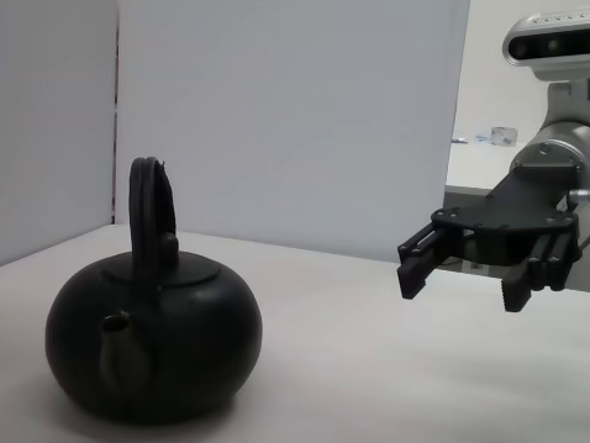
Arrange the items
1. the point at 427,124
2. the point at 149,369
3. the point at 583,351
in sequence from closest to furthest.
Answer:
the point at 149,369 < the point at 583,351 < the point at 427,124

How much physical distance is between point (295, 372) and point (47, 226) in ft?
1.240

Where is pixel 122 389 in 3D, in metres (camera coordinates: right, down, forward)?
(-0.095, 0.093, 0.424)

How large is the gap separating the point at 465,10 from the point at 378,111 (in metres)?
0.139

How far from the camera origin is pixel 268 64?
846 millimetres

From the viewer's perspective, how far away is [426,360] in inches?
23.01

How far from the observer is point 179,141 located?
2.935ft

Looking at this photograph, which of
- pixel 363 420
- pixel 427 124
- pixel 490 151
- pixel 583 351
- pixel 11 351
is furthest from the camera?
pixel 490 151

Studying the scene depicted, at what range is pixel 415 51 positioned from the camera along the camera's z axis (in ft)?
2.630

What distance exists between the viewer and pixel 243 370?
0.475 m

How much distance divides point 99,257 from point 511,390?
1.472ft

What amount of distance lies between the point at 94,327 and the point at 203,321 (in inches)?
2.43

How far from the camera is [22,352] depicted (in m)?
0.554

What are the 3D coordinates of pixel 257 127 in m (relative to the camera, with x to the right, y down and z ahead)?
(-0.043, -0.108, 0.866)

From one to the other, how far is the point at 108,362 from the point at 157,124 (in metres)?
0.540

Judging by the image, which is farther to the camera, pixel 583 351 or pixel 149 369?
pixel 583 351

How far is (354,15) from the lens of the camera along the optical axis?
31.87 inches

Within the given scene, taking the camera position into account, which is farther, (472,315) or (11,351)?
(472,315)

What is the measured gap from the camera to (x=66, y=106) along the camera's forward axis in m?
0.804

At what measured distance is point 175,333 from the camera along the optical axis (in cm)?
43.7

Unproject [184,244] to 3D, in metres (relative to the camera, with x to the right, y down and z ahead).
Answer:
(-0.126, 0.027, 0.865)

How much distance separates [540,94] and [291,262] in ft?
6.502

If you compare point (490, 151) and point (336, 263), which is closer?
point (336, 263)
